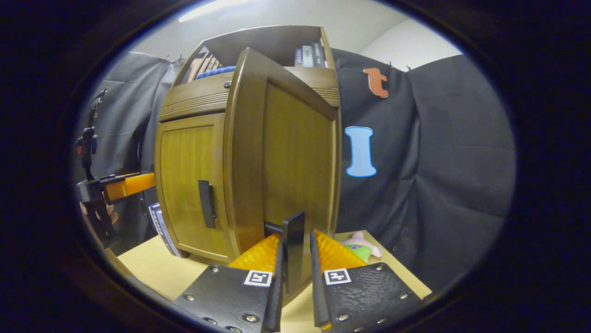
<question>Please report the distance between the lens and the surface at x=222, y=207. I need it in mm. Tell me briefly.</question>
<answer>From the viewpoint of this photo, the surface at x=222, y=207 is 348 mm away.</answer>
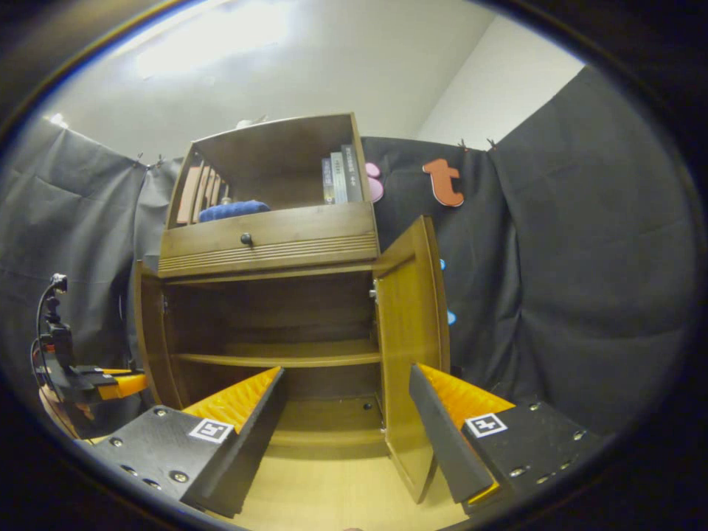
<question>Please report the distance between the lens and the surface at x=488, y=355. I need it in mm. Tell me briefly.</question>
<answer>From the viewpoint of this photo, the surface at x=488, y=355 is 860 mm away.</answer>
